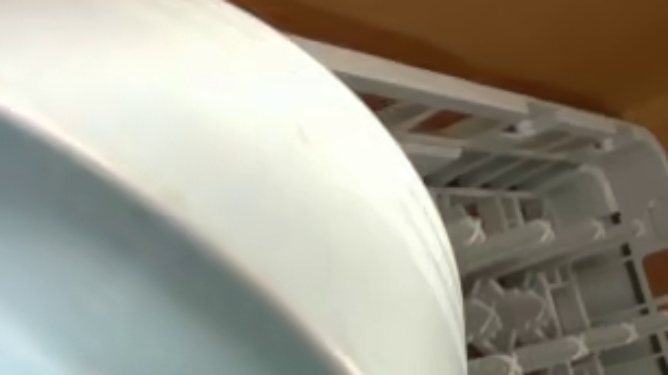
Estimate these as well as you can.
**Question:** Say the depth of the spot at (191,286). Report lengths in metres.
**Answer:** 0.142 metres.

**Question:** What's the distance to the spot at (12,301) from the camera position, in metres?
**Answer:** 0.146 metres.

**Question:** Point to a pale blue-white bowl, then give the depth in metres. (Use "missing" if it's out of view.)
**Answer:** (97,297), 0.148 metres

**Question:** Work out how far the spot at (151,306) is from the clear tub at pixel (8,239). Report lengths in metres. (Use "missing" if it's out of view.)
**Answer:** missing

